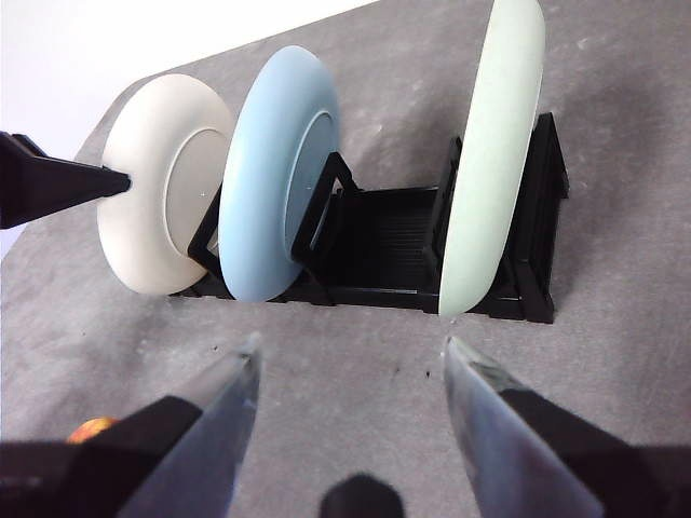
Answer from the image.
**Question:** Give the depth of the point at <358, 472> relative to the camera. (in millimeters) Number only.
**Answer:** 332

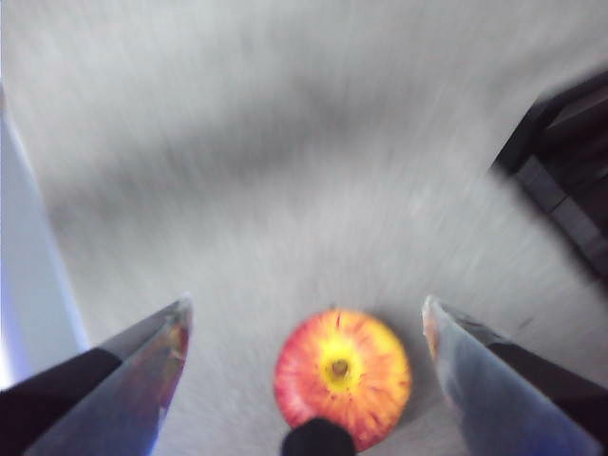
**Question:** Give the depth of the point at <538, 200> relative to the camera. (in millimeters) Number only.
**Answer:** 289

